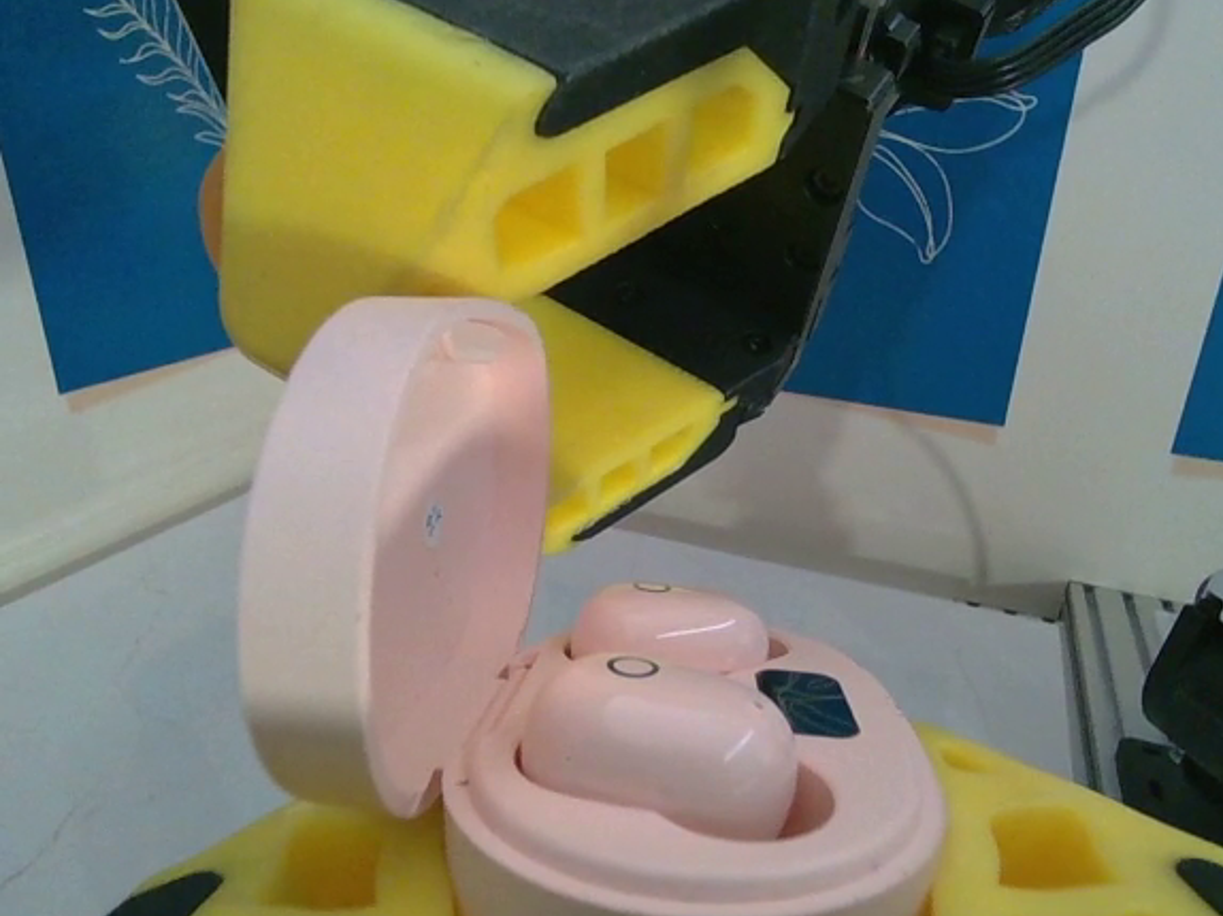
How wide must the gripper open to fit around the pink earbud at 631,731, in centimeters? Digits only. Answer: 1.1
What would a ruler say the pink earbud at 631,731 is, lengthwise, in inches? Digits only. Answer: 0.8
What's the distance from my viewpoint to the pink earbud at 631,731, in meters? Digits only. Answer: 0.059
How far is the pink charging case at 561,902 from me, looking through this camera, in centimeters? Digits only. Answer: 5.1
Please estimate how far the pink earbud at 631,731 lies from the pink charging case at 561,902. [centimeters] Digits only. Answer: 1.2
